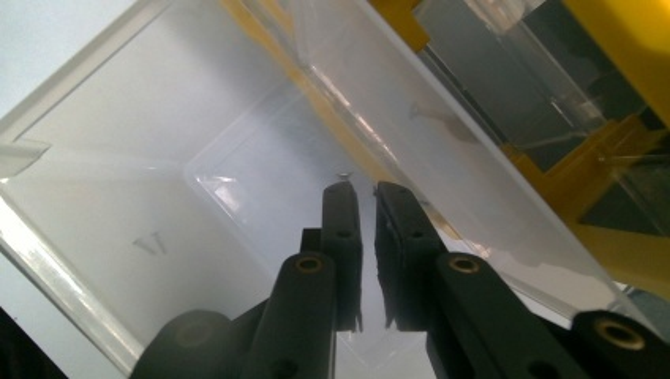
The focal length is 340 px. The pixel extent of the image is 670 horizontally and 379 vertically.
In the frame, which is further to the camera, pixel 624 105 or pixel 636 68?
pixel 624 105

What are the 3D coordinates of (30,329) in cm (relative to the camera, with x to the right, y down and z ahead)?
(-30.0, 13.9, 33.7)

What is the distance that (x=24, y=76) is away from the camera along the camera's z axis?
33.6 cm

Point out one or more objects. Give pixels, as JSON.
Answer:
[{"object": "clear drawer", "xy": [196, 158]}, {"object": "small screw", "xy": [343, 172]}]

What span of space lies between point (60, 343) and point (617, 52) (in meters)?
0.461

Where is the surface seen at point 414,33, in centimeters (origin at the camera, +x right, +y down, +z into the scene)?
(3.4, -6.5, 14.3)

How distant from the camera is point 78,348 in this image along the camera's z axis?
34.0 centimetres

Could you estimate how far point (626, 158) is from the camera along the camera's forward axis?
0.437ft

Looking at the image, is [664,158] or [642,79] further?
[664,158]

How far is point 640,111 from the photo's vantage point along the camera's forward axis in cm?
14.4

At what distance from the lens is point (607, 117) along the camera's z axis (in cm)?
15.5

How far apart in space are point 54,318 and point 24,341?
11.5cm

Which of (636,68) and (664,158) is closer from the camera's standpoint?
(636,68)

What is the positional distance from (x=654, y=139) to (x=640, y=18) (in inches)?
4.43

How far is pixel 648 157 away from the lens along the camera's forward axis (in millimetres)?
126

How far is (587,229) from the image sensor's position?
0.397 feet

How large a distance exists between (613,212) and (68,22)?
459 mm

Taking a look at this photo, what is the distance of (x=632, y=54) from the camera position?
53 millimetres
